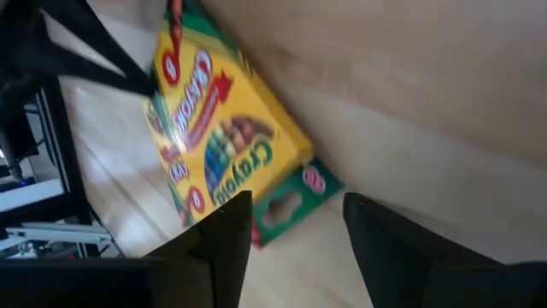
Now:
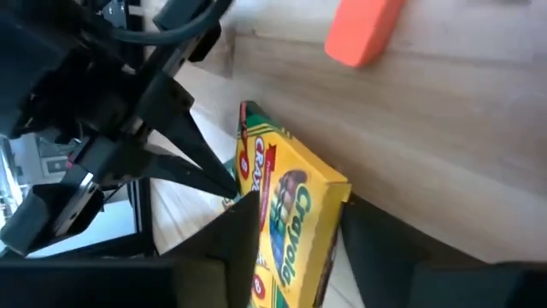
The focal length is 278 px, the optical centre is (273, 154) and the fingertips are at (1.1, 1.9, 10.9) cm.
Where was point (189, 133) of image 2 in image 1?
[82, 14]
